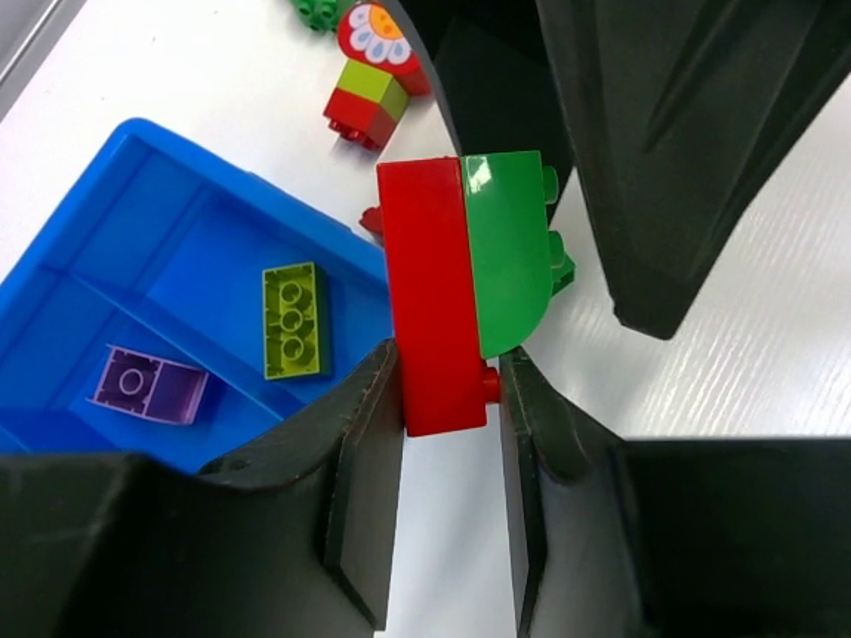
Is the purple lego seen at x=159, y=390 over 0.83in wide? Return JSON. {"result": true}
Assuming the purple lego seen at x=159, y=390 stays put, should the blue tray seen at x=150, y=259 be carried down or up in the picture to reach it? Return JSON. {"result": "down"}
